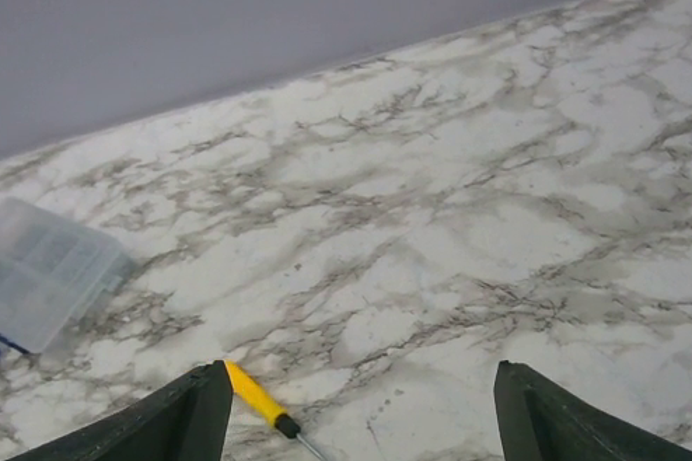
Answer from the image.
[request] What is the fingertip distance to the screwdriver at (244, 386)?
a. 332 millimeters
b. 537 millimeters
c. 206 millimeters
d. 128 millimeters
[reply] a
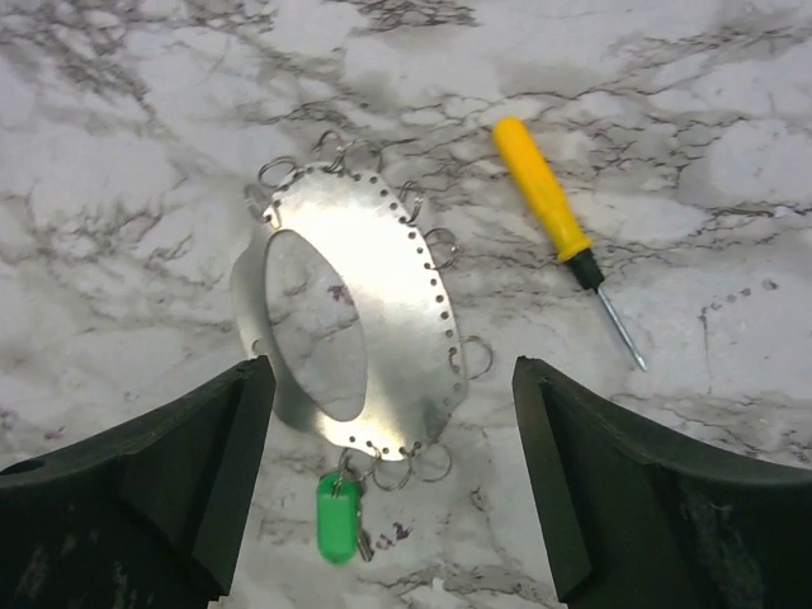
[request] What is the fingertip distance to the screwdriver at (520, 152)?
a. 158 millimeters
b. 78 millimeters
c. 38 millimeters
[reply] a
